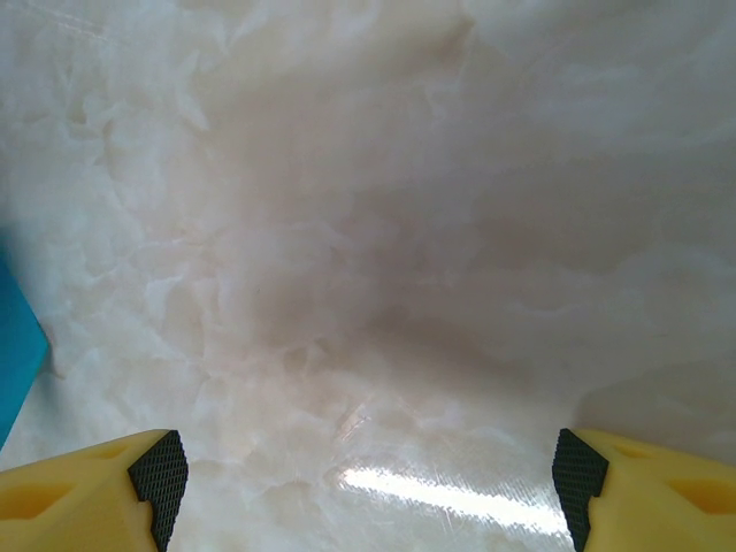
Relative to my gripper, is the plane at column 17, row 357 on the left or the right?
left
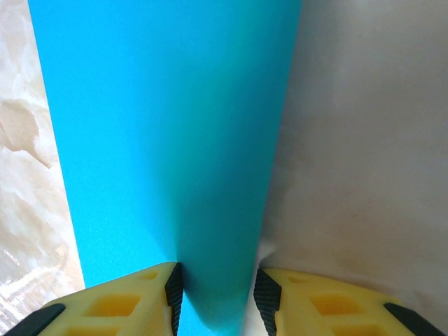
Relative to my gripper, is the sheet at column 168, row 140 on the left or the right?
left
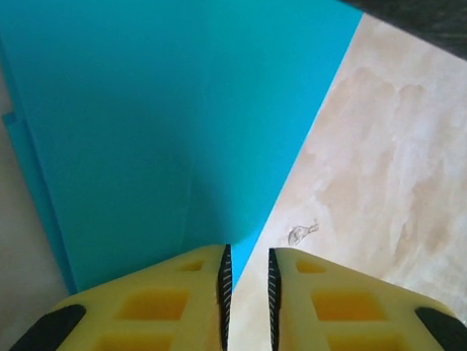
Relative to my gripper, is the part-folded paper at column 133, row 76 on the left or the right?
left
